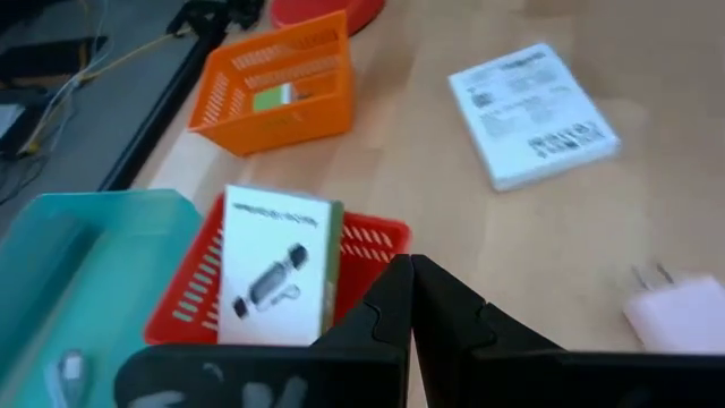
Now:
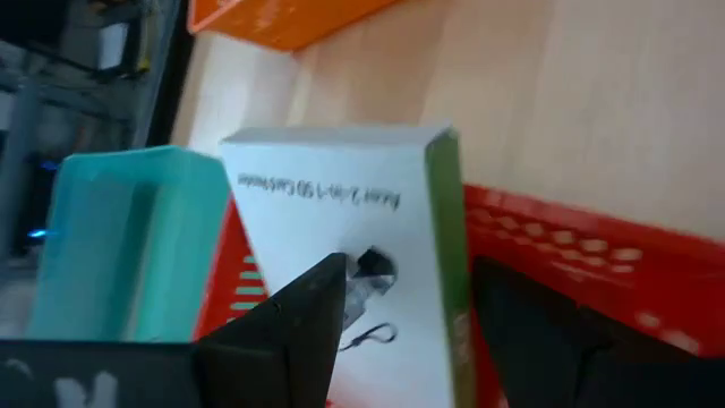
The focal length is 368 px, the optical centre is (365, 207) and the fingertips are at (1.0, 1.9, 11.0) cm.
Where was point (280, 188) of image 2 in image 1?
[259, 213]
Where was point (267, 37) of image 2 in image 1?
[230, 144]
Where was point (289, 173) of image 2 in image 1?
[266, 206]
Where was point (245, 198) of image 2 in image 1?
[233, 216]
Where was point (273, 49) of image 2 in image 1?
[229, 152]
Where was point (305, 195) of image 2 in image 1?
[274, 217]
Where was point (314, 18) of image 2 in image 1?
[262, 138]
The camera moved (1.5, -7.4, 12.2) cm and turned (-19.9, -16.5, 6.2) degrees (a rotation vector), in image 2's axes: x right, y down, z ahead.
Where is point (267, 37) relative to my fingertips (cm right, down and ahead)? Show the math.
In image 1: (230, 144)
Lens distortion: small
Without the rotation = (230, 144) rotated by (19.9, 16.5, -6.2) degrees = (320, 18)
Parallax in x = 320 - 267 = 53 px
Pixels from centre = 320 - 365 = -45 px
Depth = (focal length * move right - pixels from centre * move ahead) / parallax = (368 * 1.5 - (-45) * 12.2) / 53 = (552 - (-549)) / 53 = 1101 / 53 = 20.8 cm
Right of the camera = (x - centre x) * depth / focal length = (267 - 365) * 20.8 / 368 = -5.5 cm
Down from the camera = (y - centre y) * depth / focal length = (37 - 207) * 20.8 / 368 = -9.6 cm
Offset = (right, down, depth) - fingertips = (-5.5, -9.6, 20.8) - (1.0, 1.9, 11.0) = (-6.5, -11.5, 9.8) cm
Between the fingers? no
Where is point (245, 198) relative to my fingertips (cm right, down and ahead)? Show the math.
In image 1: (233, 216)
Lens distortion: small
Without the rotation = (233, 216) rotated by (19.9, 16.5, -6.2) degrees = (336, 95)
Parallax in y = 95 - 198 = -103 px
Pixels from centre = 95 - 207 = -112 px
Depth = (focal length * move down - pixels from centre * move ahead) / parallax = (368 * (-7.4) - (-112) * 12.2) / (-103) = (-2723.2 - (-1366.4)) / (-103) = -1356.8 / (-103) = 13.2 cm
Right of the camera = (x - centre x) * depth / focal length = (245 - 365) * 13.2 / 368 = -4.3 cm
Down from the camera = (y - centre y) * depth / focal length = (198 - 207) * 13.2 / 368 = -0.3 cm
Offset = (right, down, depth) - fingertips = (-4.3, -0.3, 13.2) - (1.0, 1.9, 11.0) = (-5.3, -2.2, 2.2) cm
Between the fingers? no
